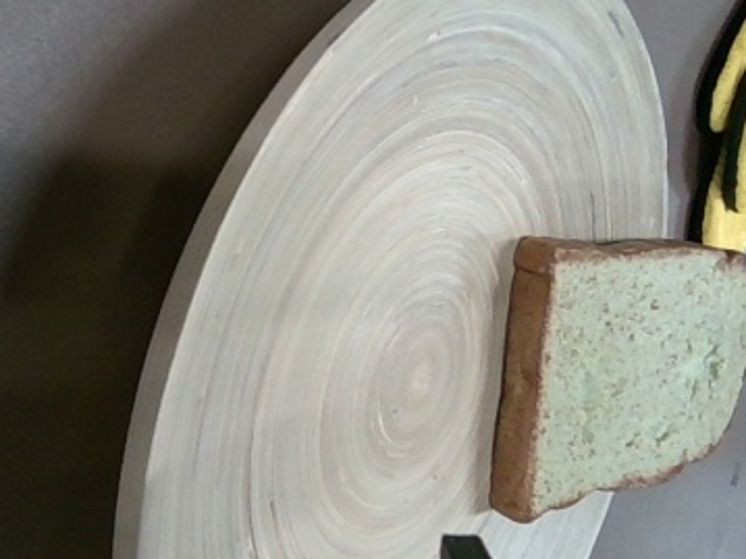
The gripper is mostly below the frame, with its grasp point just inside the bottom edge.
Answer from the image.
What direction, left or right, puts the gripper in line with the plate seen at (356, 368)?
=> That's right.
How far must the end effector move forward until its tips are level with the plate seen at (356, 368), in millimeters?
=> 90 mm ahead.
